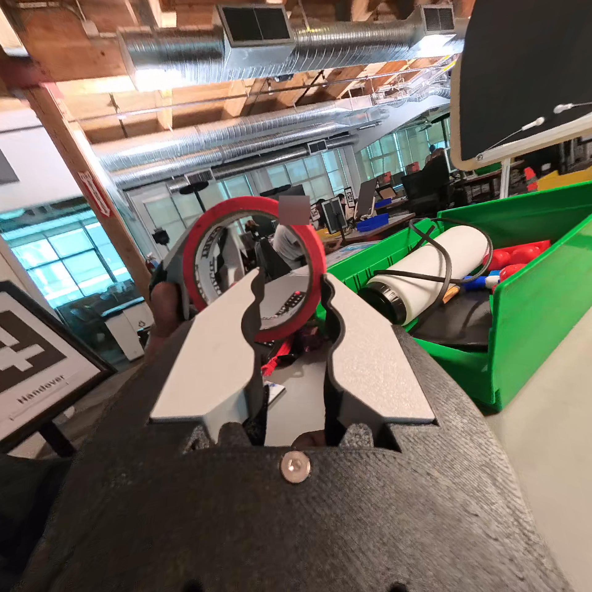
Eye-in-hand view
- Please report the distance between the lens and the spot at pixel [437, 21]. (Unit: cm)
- approximately 318 cm
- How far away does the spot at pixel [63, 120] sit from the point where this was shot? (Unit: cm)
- approximately 231 cm
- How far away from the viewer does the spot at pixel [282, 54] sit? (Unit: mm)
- approximately 2470 mm
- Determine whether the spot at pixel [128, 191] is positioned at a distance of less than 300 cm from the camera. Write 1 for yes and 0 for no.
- 0
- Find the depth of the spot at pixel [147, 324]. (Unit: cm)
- approximately 364 cm
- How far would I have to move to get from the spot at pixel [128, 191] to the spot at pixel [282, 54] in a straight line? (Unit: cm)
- approximately 406 cm
